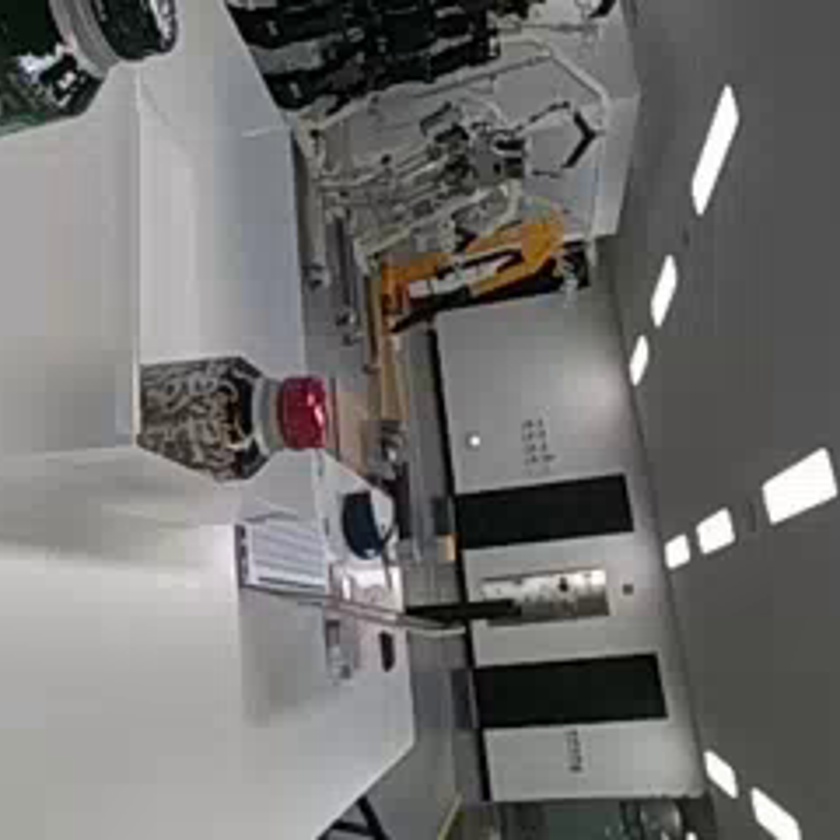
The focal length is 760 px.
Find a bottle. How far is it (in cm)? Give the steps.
Pixel: (229, 414)
Edge pixels: (232, 358), (232, 481)
Apparent size = 481 - 358 = 123 px
Actual size ≈ 6.2 cm
Depth = focal length * actual size / apparent size = 760 * 6.2 / 123 = 38.3 cm
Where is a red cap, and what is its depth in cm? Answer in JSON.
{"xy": [299, 393], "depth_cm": 37.9}
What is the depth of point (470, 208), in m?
5.10
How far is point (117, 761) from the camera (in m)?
0.42
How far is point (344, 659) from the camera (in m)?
1.28
